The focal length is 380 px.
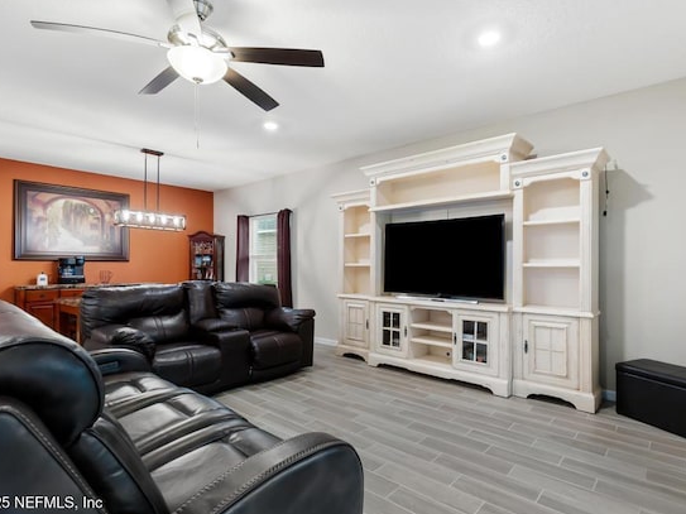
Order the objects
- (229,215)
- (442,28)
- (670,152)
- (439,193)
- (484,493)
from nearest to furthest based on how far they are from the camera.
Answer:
(484,493), (442,28), (670,152), (439,193), (229,215)

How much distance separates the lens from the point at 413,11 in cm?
227

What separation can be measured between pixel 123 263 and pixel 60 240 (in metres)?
0.94

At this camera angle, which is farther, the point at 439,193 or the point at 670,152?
the point at 439,193

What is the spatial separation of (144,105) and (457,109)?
3.06 m

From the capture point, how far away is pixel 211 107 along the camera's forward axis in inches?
150

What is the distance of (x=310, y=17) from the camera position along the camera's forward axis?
236cm

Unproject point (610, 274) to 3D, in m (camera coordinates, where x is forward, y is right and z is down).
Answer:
(3.24, 2.41, 0.16)

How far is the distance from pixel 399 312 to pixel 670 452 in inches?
98.3

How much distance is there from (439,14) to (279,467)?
253cm

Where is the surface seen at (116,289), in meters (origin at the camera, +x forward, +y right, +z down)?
(3.74, -2.15, 0.32)

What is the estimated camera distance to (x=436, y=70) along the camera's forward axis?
292 centimetres

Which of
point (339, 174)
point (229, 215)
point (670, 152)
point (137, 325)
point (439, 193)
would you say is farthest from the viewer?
point (229, 215)

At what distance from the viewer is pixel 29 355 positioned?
2.51 feet

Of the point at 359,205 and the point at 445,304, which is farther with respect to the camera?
the point at 359,205

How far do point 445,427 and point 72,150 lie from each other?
5693 mm

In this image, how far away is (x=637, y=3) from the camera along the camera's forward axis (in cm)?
210

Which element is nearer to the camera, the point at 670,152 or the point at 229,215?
the point at 670,152

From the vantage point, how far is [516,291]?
3.47 m

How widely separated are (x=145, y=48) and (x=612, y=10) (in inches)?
121

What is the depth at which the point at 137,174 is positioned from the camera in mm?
6604

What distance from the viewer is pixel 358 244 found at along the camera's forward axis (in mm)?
5285

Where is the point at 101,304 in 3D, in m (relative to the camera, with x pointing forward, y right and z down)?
(3.59, -2.19, 0.44)
